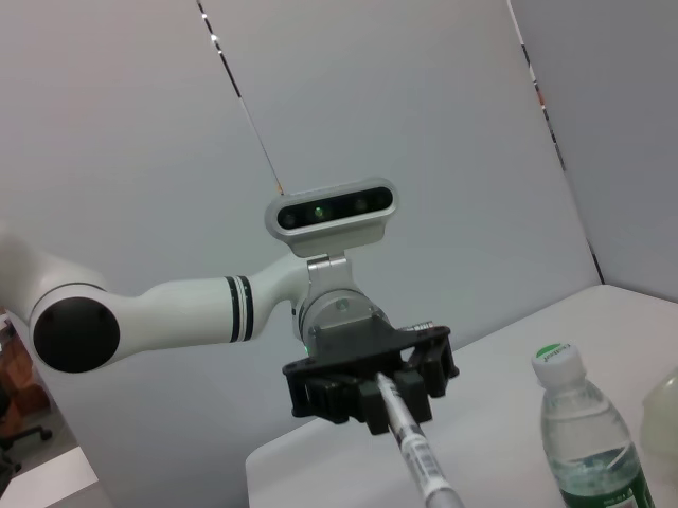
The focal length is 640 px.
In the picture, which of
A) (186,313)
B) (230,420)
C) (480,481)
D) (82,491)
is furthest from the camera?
(82,491)

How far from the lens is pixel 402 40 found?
0.90m

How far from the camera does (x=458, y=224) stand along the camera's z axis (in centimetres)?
94.9

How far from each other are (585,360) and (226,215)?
1.648 ft

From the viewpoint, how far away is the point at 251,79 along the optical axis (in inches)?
34.25

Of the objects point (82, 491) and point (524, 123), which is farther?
point (82, 491)

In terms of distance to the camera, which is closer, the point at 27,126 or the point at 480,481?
the point at 480,481

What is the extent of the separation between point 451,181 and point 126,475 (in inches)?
24.58

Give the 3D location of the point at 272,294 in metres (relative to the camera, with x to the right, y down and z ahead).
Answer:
(-0.067, 0.036, 0.583)

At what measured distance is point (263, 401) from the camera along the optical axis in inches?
36.57

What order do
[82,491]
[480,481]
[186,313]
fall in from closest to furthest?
[186,313], [480,481], [82,491]

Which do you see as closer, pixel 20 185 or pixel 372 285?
pixel 20 185

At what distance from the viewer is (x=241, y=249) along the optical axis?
895 mm

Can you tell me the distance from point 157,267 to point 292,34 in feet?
1.20

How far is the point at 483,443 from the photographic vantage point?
70.2cm

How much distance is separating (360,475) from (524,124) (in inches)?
21.54

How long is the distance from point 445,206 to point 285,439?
1.330 ft

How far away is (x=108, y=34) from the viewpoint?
82.7cm

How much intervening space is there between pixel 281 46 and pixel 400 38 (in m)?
0.17

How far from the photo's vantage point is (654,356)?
2.423 ft

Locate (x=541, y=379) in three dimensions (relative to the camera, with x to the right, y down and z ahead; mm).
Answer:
(134, 85, 441)

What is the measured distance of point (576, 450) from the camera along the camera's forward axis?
43.8 centimetres

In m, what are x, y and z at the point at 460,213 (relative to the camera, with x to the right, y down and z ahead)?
(0.168, -0.062, 0.947)
